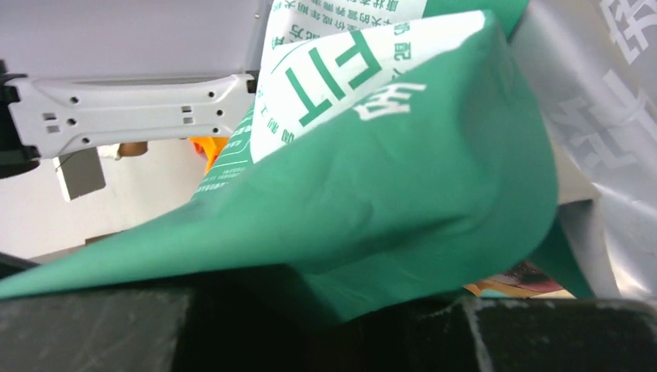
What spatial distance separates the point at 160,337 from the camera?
3.2cm

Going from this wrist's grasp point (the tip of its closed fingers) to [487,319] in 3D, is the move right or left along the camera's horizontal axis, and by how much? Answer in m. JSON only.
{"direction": "right", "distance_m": 0.017}

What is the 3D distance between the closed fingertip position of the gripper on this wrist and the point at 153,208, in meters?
2.838

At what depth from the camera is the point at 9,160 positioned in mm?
270

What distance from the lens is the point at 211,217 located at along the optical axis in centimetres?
5.0

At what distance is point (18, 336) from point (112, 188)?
298.6 cm

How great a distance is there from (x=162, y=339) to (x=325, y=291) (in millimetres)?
30

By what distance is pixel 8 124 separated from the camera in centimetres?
26.7

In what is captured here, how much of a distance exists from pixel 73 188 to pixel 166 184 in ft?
5.961

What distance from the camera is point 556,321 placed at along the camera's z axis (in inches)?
1.26

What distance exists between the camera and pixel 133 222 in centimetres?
249.4

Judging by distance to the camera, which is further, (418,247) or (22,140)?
(22,140)

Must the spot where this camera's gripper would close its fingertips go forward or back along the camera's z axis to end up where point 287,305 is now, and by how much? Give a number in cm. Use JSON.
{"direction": "back", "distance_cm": 8.8}

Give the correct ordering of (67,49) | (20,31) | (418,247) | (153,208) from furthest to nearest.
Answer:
(153,208), (67,49), (20,31), (418,247)

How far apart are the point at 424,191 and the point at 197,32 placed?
645mm

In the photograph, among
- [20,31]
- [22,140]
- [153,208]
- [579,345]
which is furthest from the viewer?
[153,208]

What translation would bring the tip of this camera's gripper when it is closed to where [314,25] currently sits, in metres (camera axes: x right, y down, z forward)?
(-0.002, -0.062, -0.076)

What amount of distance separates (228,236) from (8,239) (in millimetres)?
2857

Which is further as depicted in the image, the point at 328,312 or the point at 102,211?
the point at 102,211

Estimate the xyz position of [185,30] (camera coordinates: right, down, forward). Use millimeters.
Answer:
(-252, -270, 563)

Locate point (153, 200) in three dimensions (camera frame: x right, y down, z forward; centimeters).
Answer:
(-142.8, 7.6, 262.7)

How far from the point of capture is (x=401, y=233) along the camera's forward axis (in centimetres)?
4.9

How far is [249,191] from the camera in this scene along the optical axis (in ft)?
0.165

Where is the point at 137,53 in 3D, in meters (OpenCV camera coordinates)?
(-0.324, -0.226, 0.547)

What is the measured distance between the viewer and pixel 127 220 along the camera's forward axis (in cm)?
247.6

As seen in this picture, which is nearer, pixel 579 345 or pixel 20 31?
pixel 579 345
